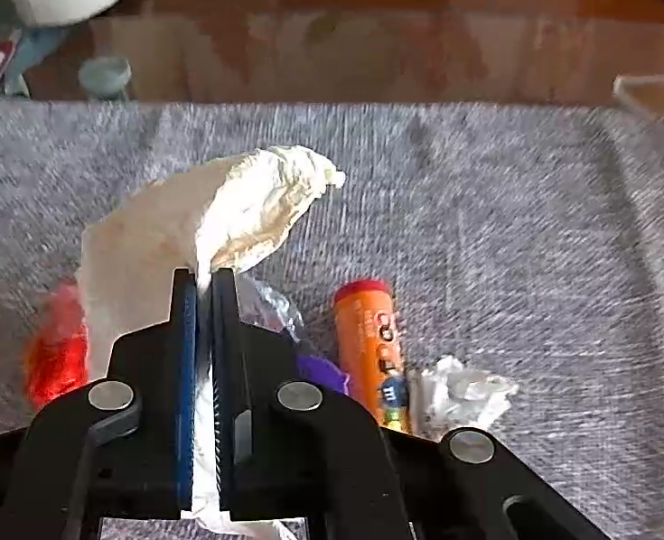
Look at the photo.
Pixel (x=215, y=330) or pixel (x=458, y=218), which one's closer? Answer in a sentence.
Pixel (x=215, y=330) is in front.
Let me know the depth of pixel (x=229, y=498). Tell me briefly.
7.3cm or so.
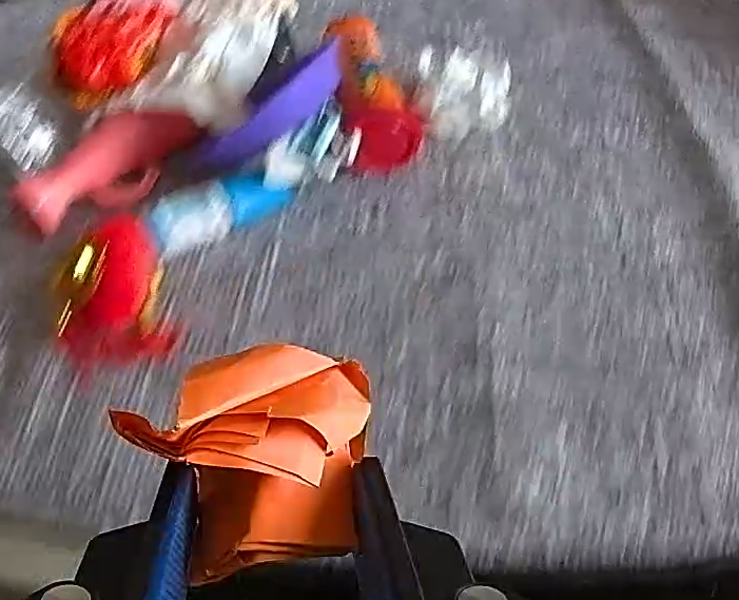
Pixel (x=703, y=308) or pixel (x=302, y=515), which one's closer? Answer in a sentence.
Pixel (x=302, y=515) is in front.
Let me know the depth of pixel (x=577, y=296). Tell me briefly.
21.8cm or so.
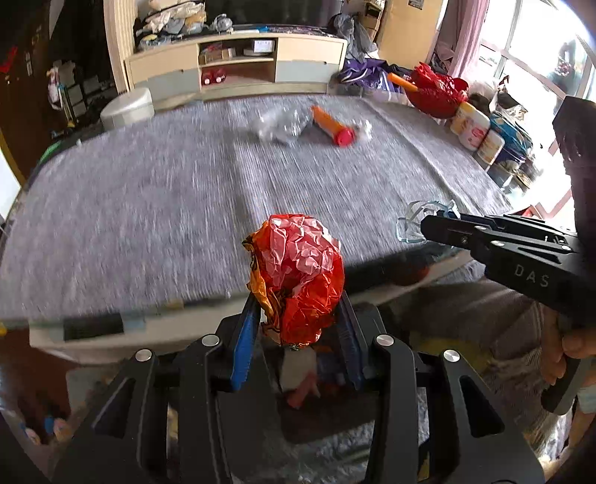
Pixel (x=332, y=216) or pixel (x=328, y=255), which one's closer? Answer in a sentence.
Pixel (x=328, y=255) is in front.
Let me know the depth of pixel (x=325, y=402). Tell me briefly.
41.6cm or so.
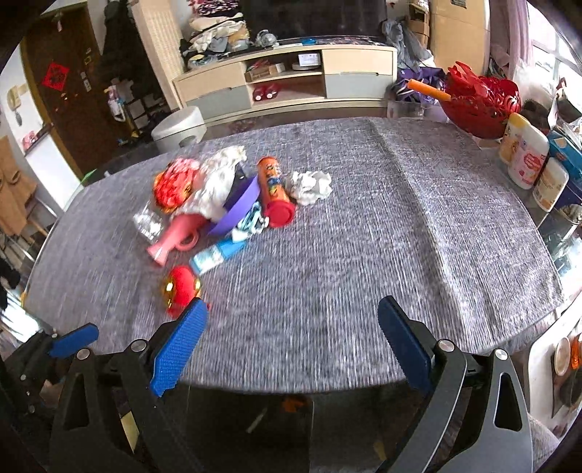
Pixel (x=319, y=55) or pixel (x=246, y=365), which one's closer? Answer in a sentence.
Pixel (x=246, y=365) is in front.
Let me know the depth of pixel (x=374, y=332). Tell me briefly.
15.2cm or so.
